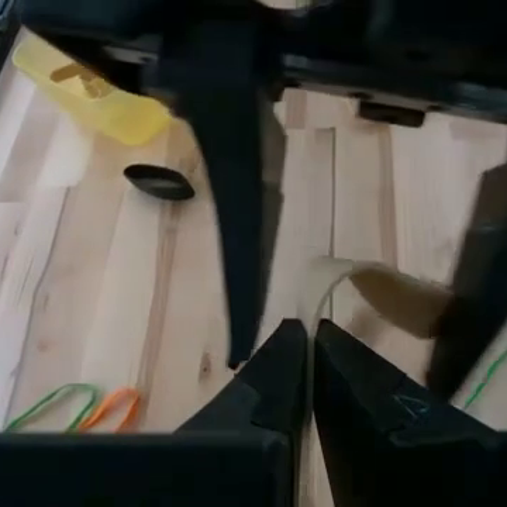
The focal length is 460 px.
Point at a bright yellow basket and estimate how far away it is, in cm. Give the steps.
Position in the image: (128, 117)
Edges: (14, 55), (157, 133)
Size in the image = sqrt((157 - 14)**2 + (133 - 55)**2) = 163 px
Physical size ~ 13.7 cm
Depth = focal length * physical size / size in the image = 460 * 13.7 / 163 = 38.7 cm
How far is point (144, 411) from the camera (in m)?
0.302
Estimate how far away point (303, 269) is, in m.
0.325
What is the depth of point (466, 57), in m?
0.104
